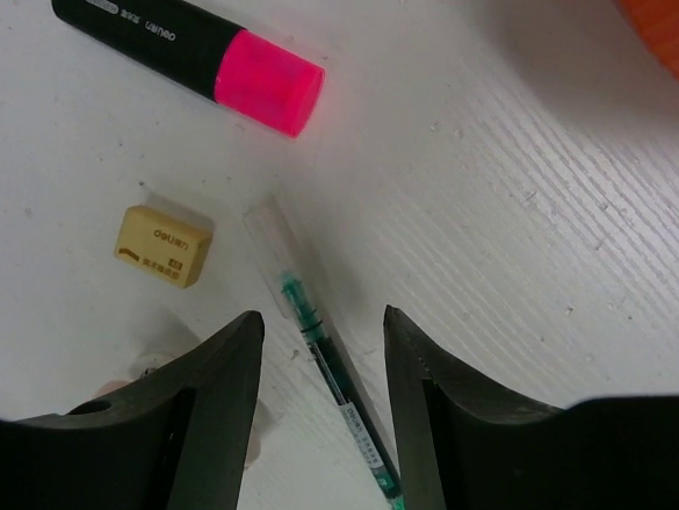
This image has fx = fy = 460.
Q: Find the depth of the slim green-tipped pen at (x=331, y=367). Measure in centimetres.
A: 17.9
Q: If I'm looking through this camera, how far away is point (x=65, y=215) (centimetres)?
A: 19.3
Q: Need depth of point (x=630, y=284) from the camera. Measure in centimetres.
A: 16.2
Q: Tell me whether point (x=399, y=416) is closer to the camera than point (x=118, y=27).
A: Yep.
